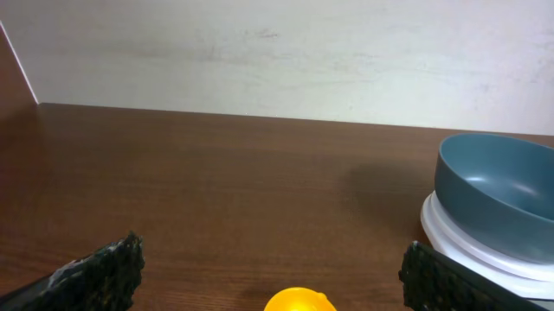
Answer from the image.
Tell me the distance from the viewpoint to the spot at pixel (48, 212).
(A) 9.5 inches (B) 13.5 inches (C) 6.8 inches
B
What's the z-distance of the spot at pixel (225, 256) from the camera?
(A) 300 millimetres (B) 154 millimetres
A
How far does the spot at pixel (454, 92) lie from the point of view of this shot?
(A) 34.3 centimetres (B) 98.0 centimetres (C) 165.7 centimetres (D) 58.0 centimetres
D
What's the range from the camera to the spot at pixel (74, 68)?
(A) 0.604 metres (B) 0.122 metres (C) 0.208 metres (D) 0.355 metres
A
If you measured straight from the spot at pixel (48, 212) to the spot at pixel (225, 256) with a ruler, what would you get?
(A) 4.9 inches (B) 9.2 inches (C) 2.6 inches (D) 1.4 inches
B
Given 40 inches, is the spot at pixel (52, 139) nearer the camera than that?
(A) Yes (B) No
A
